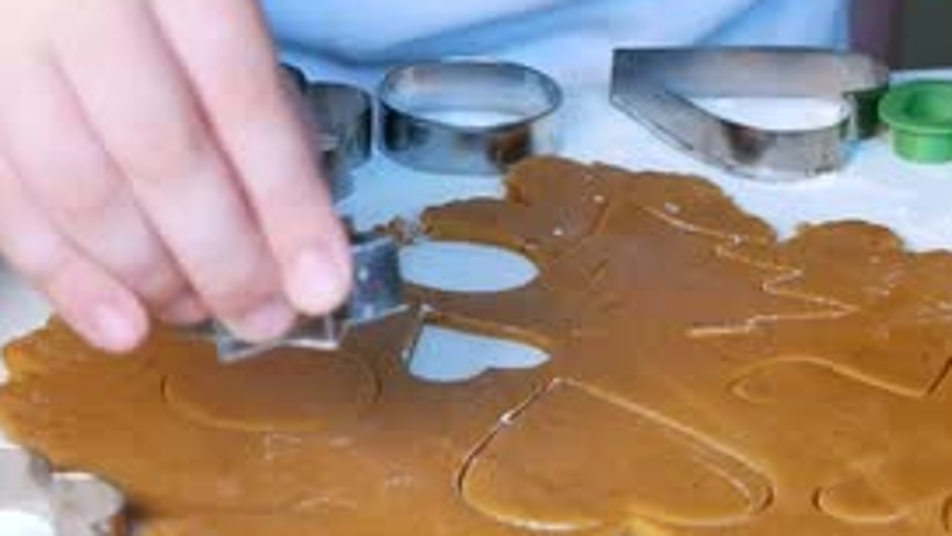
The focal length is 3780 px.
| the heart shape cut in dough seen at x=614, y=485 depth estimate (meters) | 0.894 |
